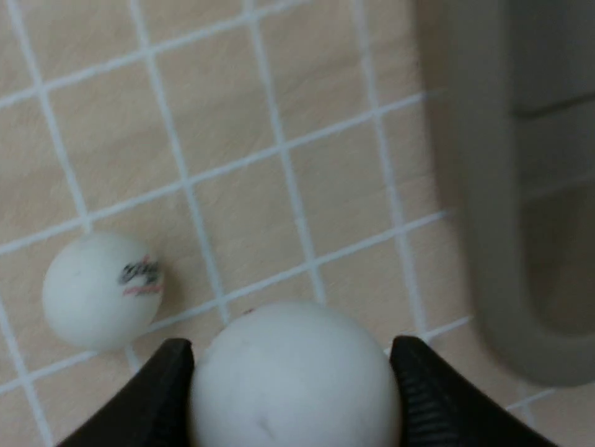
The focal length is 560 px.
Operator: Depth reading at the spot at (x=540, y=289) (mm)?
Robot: 279
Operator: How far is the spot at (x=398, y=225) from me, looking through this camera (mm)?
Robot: 252
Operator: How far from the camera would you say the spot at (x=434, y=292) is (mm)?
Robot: 264
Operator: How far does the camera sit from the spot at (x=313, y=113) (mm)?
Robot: 232
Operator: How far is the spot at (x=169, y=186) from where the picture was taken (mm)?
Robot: 224
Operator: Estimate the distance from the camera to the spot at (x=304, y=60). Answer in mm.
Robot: 226
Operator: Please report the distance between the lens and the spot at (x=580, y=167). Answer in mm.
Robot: 268
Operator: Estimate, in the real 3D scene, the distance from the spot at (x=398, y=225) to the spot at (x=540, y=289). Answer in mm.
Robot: 82
